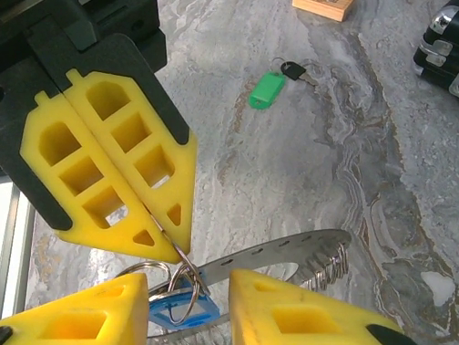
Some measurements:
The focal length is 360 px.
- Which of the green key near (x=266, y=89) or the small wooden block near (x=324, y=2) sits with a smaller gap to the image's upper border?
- the small wooden block
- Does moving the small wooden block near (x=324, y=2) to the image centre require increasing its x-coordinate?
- no
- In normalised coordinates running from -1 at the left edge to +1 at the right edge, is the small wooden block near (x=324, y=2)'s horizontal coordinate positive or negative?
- positive
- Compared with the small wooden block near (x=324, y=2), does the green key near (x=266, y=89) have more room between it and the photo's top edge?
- yes
